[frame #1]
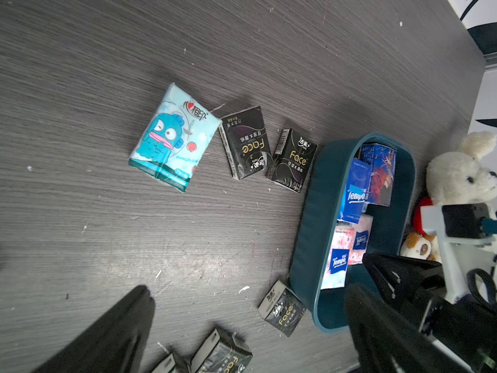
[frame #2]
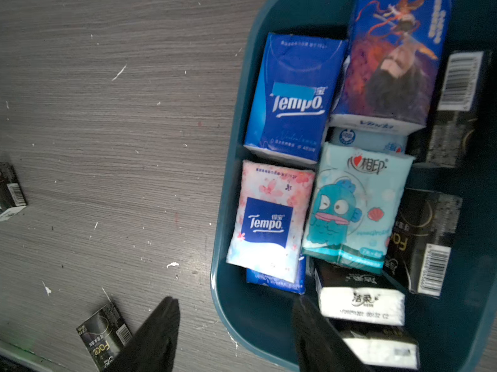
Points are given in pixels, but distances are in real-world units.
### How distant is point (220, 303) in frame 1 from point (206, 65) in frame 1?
257 mm

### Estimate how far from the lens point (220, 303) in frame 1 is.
262 mm

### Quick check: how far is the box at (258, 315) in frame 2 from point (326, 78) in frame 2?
175 mm

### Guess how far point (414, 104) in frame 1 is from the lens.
403 mm

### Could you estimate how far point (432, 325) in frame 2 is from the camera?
143 mm

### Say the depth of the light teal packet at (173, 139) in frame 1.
176 mm

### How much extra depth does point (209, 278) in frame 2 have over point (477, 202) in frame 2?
99 mm

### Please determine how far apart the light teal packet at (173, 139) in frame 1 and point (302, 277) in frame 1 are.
226 mm

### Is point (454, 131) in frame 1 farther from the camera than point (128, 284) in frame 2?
yes

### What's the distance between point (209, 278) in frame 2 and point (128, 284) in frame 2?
110 mm

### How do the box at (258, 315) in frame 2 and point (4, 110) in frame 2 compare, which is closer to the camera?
the box at (258, 315) in frame 2

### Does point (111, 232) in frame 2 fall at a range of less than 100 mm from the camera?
no

